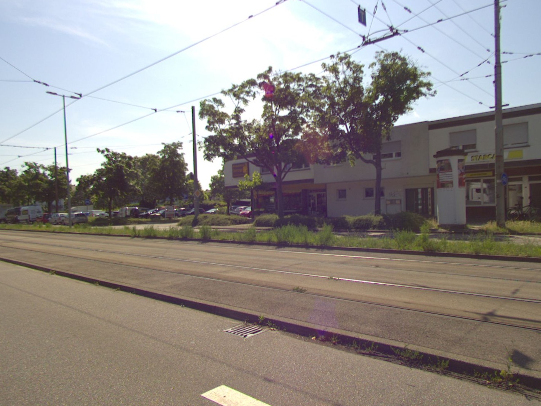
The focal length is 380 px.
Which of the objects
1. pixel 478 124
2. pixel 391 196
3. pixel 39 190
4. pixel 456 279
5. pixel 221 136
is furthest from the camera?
pixel 39 190

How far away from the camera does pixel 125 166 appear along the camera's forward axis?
47587mm

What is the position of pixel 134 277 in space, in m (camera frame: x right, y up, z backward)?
(-3.11, -1.67, -8.78)

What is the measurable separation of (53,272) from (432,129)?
82.3 feet

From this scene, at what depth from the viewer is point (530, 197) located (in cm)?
2566

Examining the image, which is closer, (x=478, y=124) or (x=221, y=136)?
(x=478, y=124)

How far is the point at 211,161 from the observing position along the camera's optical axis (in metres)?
27.3

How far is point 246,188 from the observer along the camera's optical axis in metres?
35.1

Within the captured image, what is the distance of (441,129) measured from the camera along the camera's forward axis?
1054 inches

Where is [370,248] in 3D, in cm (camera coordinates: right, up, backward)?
(306, -134, -1157)

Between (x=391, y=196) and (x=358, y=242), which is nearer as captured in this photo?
(x=358, y=242)

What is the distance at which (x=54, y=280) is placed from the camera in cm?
924

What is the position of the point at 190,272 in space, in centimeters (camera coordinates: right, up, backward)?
(-193, -162, -922)

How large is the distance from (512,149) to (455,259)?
18.4 m

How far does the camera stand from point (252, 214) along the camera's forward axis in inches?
1651

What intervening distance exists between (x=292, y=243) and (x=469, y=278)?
22.9 feet

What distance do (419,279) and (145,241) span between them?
47.7 feet

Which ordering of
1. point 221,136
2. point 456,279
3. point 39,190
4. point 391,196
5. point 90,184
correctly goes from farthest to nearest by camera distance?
point 39,190, point 90,184, point 391,196, point 221,136, point 456,279

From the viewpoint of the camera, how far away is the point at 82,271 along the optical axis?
977 centimetres

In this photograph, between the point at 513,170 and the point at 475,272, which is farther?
the point at 513,170

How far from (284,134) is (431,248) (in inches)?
774

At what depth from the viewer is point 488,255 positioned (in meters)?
9.36

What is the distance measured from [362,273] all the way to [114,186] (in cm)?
4284
